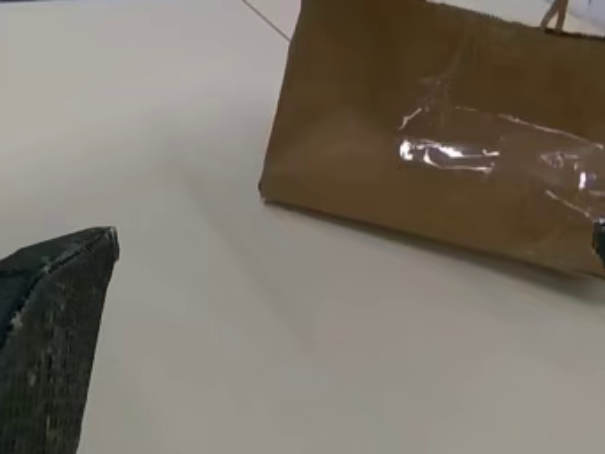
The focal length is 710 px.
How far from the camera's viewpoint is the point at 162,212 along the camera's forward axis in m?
0.405

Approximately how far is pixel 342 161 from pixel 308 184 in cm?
2.5

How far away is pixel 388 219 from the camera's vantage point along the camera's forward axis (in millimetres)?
412

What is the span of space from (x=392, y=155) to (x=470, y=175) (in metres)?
0.045

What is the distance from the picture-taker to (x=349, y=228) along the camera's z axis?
418mm

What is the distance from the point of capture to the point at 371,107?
0.408m

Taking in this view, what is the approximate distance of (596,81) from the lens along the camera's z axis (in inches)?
14.91

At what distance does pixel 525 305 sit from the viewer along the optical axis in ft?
1.258

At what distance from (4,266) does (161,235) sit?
1.020ft

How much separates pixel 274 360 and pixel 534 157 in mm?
185

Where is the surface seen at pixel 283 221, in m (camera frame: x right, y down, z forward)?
(-0.011, -0.003, 0.414)

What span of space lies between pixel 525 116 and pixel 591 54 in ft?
0.154

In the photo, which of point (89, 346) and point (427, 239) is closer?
point (89, 346)

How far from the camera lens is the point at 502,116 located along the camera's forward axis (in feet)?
1.303

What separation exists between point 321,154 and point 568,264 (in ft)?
0.495

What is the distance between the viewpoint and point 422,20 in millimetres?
392

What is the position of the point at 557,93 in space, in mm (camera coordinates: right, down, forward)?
(140, -74, 386)

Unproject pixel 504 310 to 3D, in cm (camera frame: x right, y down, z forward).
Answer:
(10.7, 4.4, 37.8)

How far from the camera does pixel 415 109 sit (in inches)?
15.89
